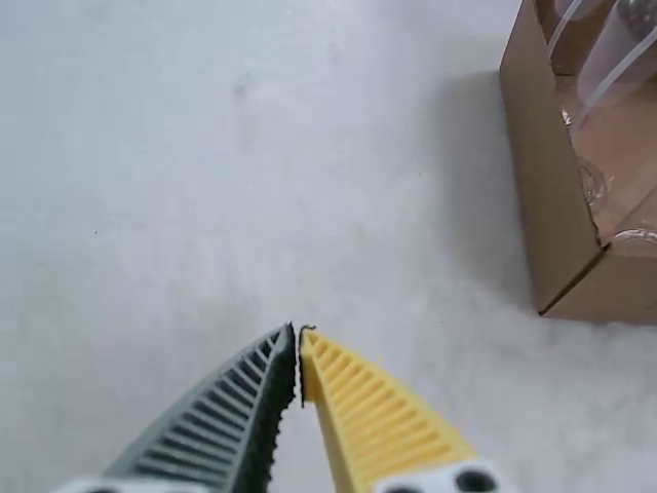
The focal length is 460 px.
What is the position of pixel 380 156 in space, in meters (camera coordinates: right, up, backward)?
(0.025, 0.045, -0.227)

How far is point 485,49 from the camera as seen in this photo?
0.271 metres

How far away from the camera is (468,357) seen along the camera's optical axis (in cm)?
17.2

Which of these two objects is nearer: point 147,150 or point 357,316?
point 357,316

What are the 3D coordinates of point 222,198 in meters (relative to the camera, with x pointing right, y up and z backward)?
(-0.049, 0.022, -0.212)

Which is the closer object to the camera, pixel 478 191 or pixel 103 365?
pixel 103 365

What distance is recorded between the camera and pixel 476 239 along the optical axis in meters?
0.203

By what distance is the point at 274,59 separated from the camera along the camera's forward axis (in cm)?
26.4

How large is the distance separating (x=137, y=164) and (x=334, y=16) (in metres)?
0.153

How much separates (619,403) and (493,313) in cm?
5.1

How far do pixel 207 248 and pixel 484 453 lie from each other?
13.1cm

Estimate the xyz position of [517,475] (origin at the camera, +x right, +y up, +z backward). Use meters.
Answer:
(0.062, -0.074, -0.152)

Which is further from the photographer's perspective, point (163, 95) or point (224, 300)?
point (163, 95)

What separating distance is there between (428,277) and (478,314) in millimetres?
24

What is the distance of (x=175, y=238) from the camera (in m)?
0.200

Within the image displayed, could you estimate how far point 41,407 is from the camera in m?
0.164

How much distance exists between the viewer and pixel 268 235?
0.202 metres

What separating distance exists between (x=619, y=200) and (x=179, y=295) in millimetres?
198

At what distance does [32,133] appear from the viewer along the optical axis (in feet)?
0.760

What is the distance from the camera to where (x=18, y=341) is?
0.176 meters

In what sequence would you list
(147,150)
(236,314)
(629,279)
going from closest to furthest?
1. (629,279)
2. (236,314)
3. (147,150)

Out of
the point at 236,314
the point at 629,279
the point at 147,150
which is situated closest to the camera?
the point at 629,279

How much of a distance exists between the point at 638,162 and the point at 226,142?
0.200 meters
